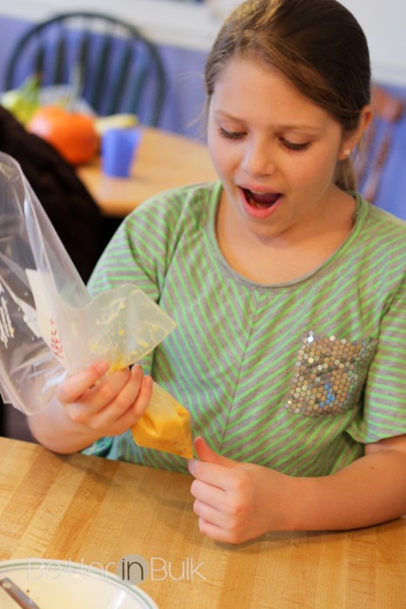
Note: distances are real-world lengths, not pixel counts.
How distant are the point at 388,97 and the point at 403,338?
2458mm

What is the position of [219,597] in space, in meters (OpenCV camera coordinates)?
(0.02, 0.30, 0.86)

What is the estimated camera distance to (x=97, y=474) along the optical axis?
1025 millimetres

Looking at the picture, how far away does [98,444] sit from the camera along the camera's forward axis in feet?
4.08

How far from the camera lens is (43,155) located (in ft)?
5.84

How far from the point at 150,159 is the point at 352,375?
145 cm

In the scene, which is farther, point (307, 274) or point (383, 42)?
point (383, 42)

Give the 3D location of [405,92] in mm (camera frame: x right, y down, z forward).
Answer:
(824, -863, 3467)

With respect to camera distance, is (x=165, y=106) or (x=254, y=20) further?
(x=165, y=106)

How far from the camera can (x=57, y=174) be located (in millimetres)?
1810

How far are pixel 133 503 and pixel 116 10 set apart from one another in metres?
2.97

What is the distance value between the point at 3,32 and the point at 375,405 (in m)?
3.13

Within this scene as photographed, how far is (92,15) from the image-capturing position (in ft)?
11.5

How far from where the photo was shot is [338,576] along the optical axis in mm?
915

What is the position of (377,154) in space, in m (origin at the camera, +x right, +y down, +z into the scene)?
(0.64, -0.55, 3.11)

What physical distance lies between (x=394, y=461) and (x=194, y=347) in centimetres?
30

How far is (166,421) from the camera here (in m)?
0.92

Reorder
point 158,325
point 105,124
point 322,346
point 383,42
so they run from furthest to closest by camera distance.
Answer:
point 383,42 → point 105,124 → point 322,346 → point 158,325

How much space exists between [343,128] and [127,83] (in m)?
2.71

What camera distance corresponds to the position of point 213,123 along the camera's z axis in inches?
41.6

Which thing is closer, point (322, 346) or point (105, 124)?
point (322, 346)

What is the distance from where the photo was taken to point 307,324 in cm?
114

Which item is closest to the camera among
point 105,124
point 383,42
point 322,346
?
point 322,346
